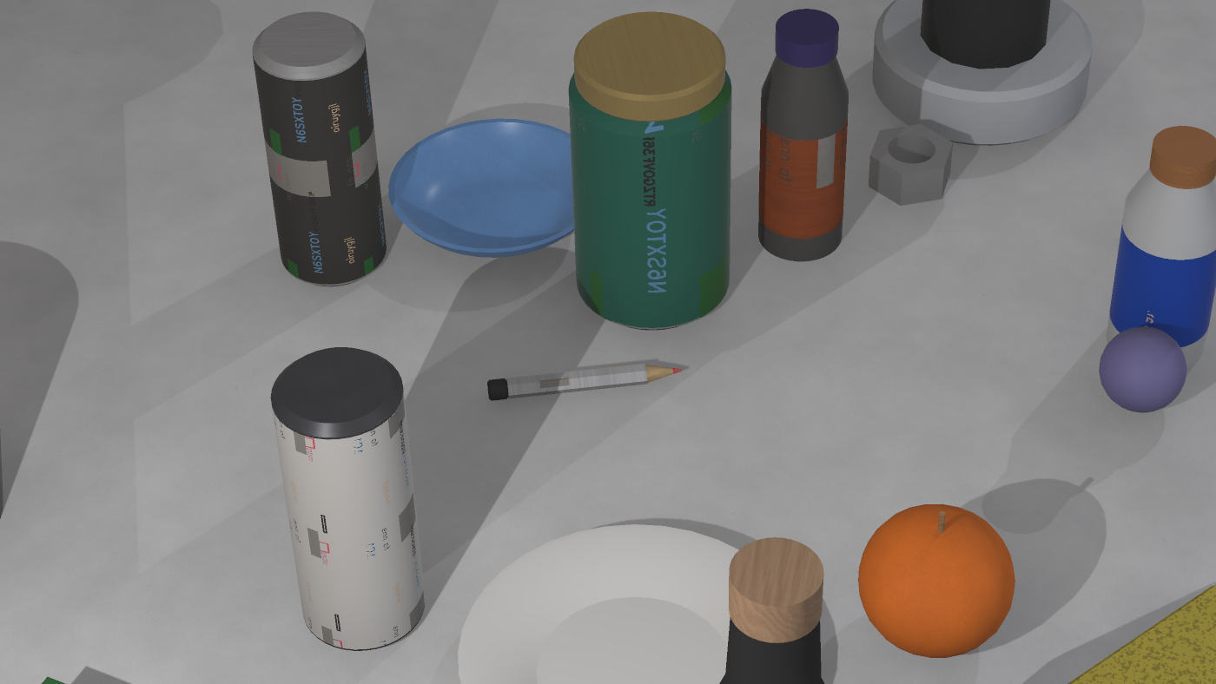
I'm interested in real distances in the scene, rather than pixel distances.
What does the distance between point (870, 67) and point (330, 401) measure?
1.624 ft

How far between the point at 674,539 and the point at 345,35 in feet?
0.949

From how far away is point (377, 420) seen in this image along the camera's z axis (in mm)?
1017

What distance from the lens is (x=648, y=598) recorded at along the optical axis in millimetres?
1115

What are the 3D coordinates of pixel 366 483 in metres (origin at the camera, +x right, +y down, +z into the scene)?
(-0.097, 0.057, 1.033)

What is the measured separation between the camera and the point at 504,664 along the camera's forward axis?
1.080 meters

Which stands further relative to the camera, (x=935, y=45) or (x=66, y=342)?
(x=935, y=45)

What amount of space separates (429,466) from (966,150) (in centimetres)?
35.5

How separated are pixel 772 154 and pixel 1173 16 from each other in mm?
315

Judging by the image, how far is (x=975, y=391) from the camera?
3.983 ft

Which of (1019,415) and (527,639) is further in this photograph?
(1019,415)

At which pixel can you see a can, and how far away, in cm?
(320,147), 121.9 cm

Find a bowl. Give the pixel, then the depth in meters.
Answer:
(487, 187), 1.331 meters

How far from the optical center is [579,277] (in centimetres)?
125.4

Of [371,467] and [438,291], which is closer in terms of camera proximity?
[371,467]

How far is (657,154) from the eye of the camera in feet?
3.847

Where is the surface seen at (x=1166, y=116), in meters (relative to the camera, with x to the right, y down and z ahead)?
(0.297, -0.120, 1.370)

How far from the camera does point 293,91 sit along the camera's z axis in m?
1.197

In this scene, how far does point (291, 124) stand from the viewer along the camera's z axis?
1.211 meters
